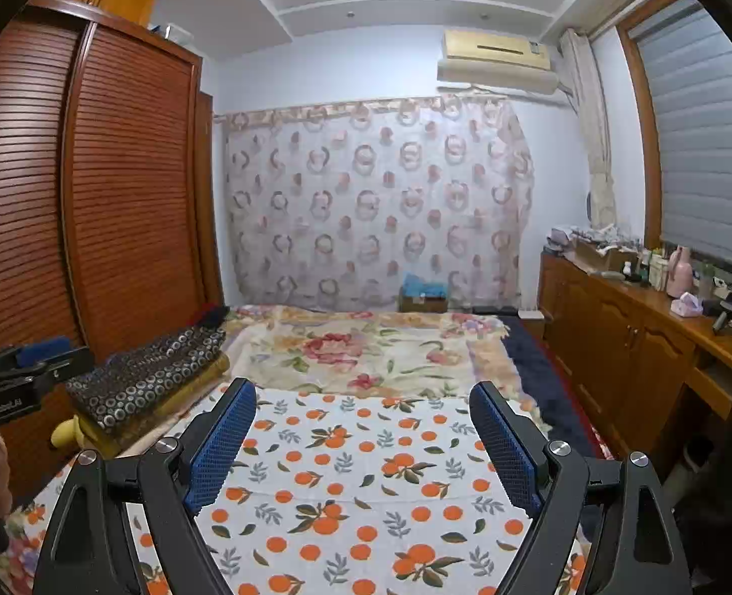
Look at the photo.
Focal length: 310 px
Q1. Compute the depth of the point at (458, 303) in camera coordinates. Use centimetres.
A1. The depth is 215 centimetres.

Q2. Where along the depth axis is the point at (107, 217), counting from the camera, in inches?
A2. I'd estimate 30 inches.

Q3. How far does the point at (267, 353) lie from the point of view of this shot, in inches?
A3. 47 inches.

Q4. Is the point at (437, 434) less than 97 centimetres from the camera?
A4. yes

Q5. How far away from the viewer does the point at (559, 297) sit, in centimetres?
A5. Roughly 177 centimetres from the viewpoint.

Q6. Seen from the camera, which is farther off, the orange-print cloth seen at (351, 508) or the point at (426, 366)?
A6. The point at (426, 366).

